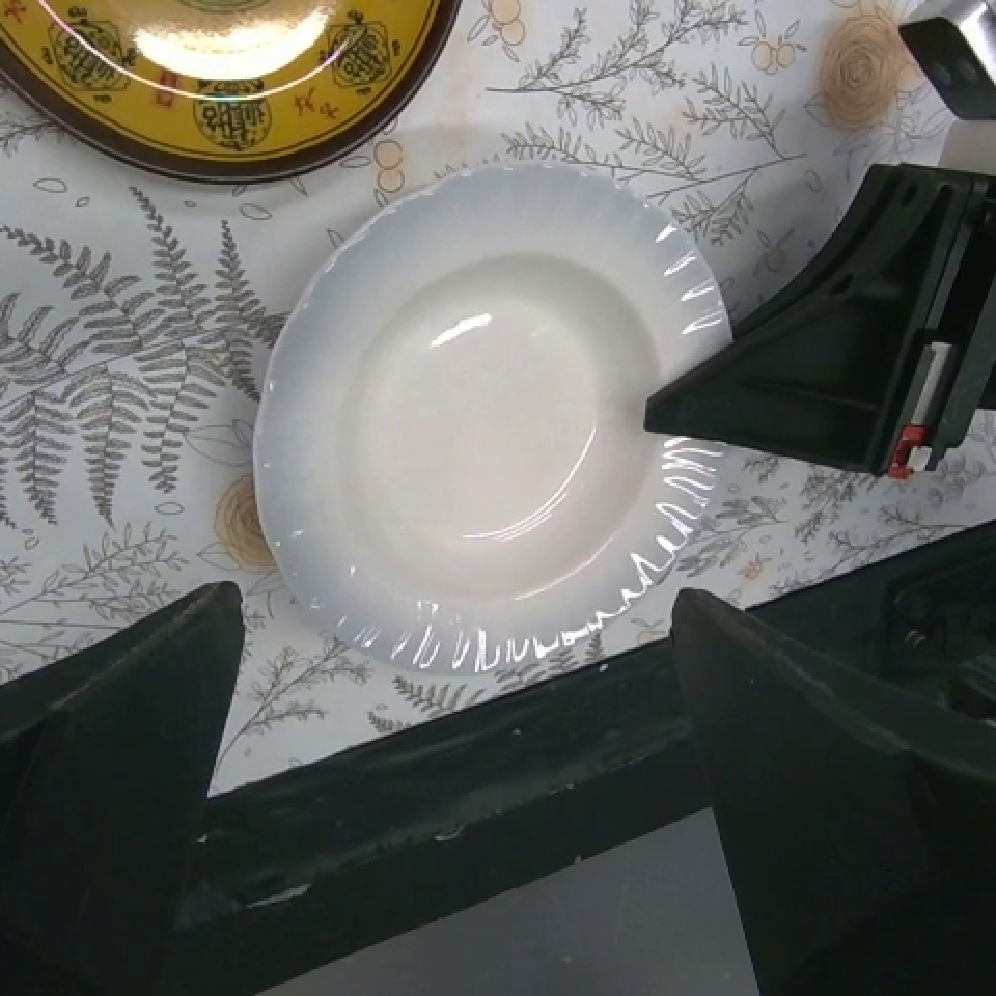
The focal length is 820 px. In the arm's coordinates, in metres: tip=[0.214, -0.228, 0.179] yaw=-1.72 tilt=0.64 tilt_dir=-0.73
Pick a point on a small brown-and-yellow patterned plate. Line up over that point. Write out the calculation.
Small brown-and-yellow patterned plate: at (198, 73)
Going straight down, the gripper lands at: (302, 425)
Gap right in the image ≈ -0.021 m
Gap up in the image ≈ 0.105 m
Image right, in the arm's axes = (cos(yaw), sin(yaw)) = (cos(-1.72), sin(-1.72)) = (-0.149, -0.989)
Image up, in the arm's axes = (-sin(yaw), cos(yaw)) = (0.989, -0.149)
Move = gap right × image right + gap up × image up = -0.021 × (-0.149, -0.989) + 0.105 × (0.989, -0.149) = (0.107, 0.005) m
New position = tip + move = (0.214, -0.228) + (0.107, 0.005) = (0.321, -0.223) m
Length of the move = √(0.107² + 0.005²) = 0.107 m
Lined up before the move (within 0.02 m)? 0.107 ≥ 0.02, so no
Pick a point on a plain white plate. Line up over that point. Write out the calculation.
Plain white plate: at (480, 407)
Going straight down, the gripper lands at: (302, 425)
Gap right in the image ≈ 0.070 m
Gap up in the image ≈ -0.004 m
Image right, in the arm's axes = (cos(yaw), sin(yaw)) = (cos(-1.72), sin(-1.72)) = (-0.149, -0.989)
Image up, in the arm's axes = (-sin(yaw), cos(yaw)) = (0.989, -0.149)
Move = gap right × image right + gap up × image up = 0.070 × (-0.149, -0.989) + (-0.004) × (0.989, -0.149) = (-0.014, -0.069) m
New position = tip + move = (0.214, -0.228) + (-0.014, -0.069) = (0.200, -0.297) m
Length of the move = √((-0.014)² + (-0.069)²) = 0.070 m
Lined up before the move (within 0.02 m)? 0.070 ≥ 0.02, so no
